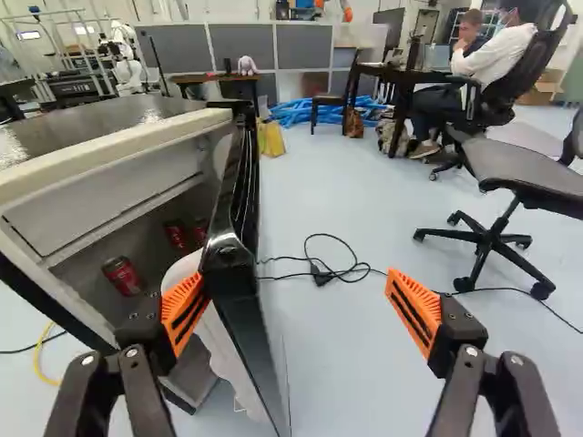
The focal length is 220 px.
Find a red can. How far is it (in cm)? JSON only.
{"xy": [118, 269], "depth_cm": 50.9}
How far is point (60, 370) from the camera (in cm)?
74.3
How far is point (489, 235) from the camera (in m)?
1.109
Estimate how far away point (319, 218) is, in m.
1.521
